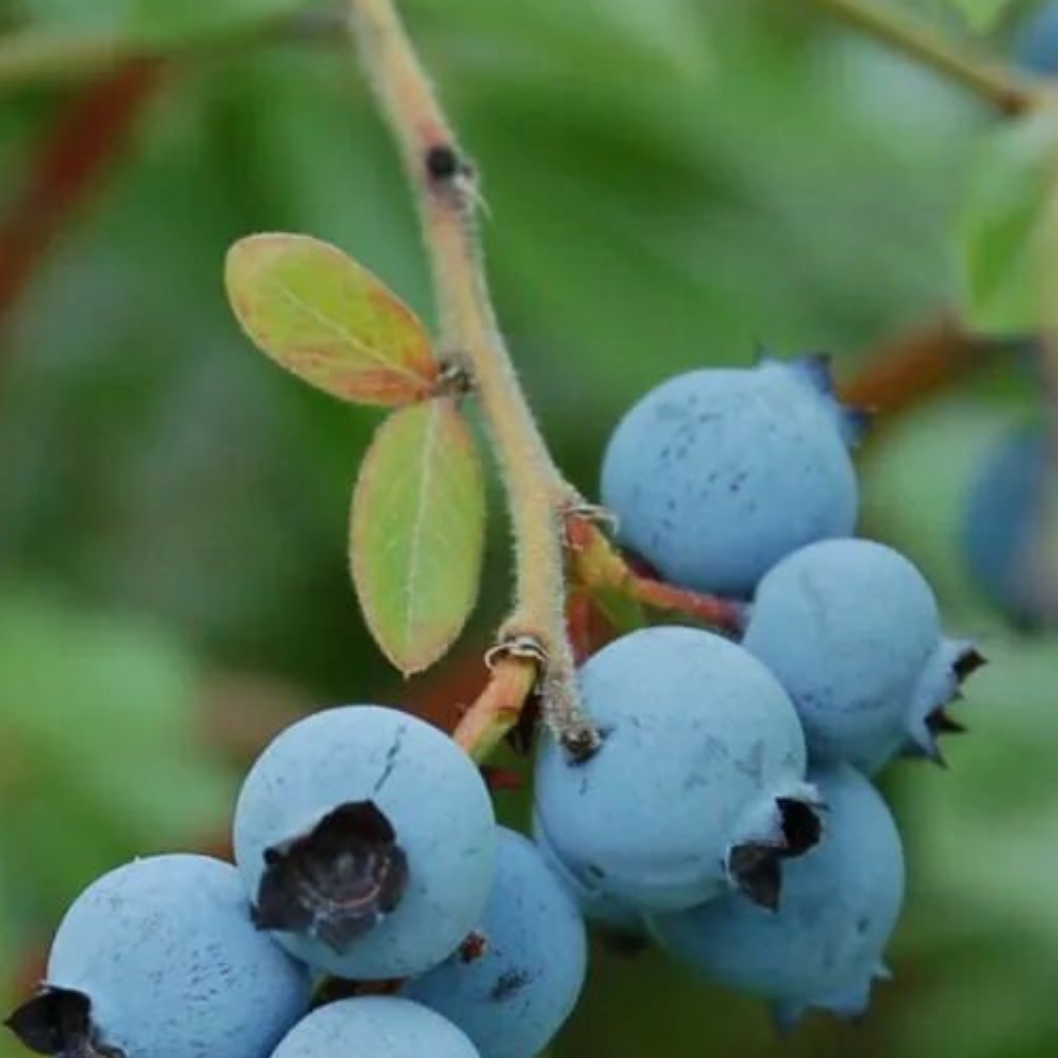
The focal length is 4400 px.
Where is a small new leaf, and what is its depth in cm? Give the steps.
Pixel: (417, 533)
Edge pixels: (410, 676), (425, 400)
Size in the image = sqrt((425 - 410)^2 + (676 - 400)^2) = 276 px
Actual size ≈ 1.2 cm
Distance from the camera = focal length * actual size / size in the image = 4400 * 1.2 / 276 = 19.1 cm
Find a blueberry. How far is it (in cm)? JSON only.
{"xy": [161, 991], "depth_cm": 17.7}
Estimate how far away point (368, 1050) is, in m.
0.17
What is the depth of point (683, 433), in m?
0.19
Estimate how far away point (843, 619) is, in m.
0.18
